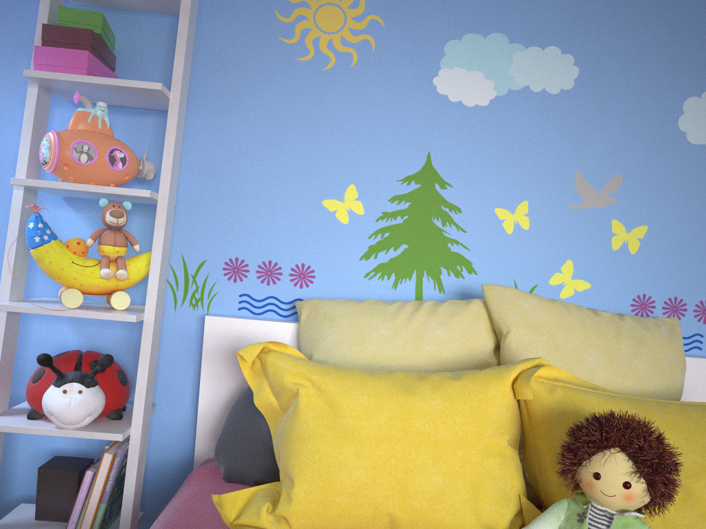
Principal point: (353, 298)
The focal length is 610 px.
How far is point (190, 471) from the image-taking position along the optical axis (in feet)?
5.95

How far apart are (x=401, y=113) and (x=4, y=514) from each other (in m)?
1.66

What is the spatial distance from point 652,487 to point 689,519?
0.20 meters

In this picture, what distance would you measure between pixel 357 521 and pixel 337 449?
0.13m

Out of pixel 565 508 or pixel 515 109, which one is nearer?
pixel 565 508

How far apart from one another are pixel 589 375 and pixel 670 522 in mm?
404

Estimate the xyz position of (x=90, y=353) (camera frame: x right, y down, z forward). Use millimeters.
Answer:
(-679, 142, 1580)

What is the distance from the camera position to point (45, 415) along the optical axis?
155cm

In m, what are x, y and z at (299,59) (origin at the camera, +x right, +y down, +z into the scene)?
(-0.15, -0.69, 1.75)

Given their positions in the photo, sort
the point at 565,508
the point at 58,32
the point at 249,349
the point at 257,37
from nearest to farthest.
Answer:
the point at 565,508, the point at 249,349, the point at 58,32, the point at 257,37

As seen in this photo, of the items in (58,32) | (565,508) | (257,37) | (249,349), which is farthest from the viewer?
(257,37)

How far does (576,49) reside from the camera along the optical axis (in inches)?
70.0

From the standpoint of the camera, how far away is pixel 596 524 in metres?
1.03

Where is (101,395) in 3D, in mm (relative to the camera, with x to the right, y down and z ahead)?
(-607, 236, 1475)

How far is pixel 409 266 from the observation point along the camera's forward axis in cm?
180

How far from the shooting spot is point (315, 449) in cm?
115

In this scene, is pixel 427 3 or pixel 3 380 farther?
pixel 427 3

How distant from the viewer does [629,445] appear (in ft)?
3.27

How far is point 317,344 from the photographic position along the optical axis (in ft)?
5.12

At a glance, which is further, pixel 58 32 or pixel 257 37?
pixel 257 37

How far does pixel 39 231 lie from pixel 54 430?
0.48 meters

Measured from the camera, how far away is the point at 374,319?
1547mm

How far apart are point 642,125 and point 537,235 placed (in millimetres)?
448
